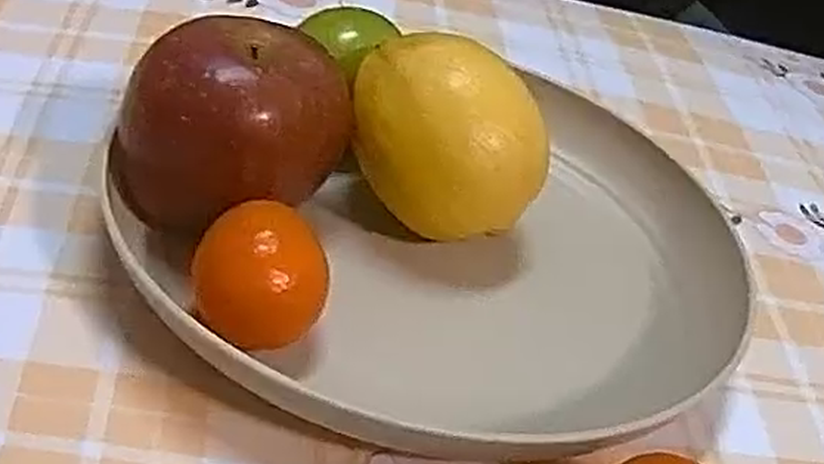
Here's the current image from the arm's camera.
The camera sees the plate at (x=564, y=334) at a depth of 12.7 in.
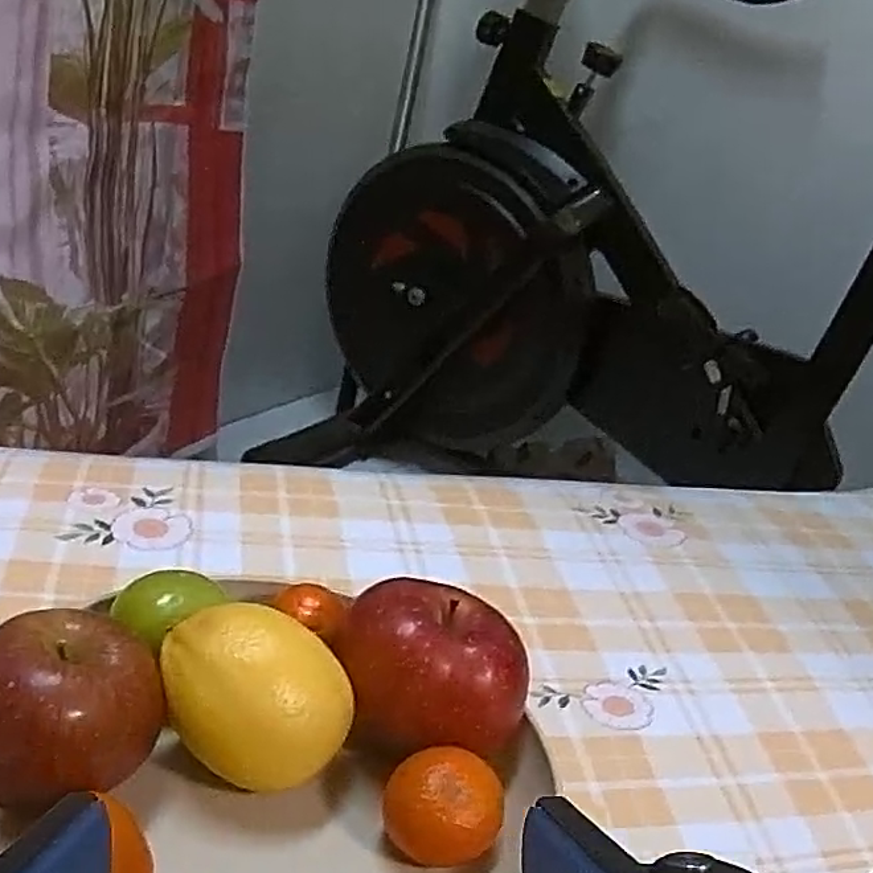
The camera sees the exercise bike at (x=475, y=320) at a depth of 54.6 in.
